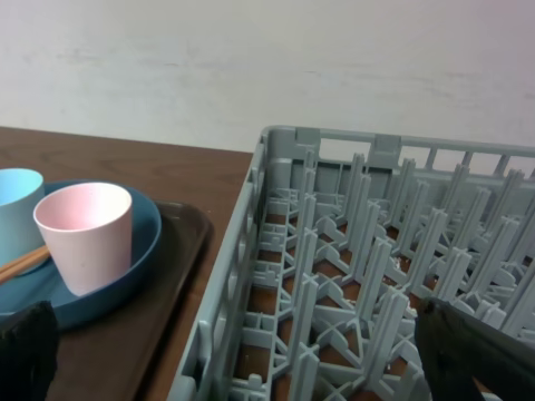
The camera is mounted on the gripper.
Which side of the image centre is crowded by the pale-pink cup, right or left?
left
To drag the pale-pink cup toward the centre of the photo, which way should it be pulled, left or right?
right
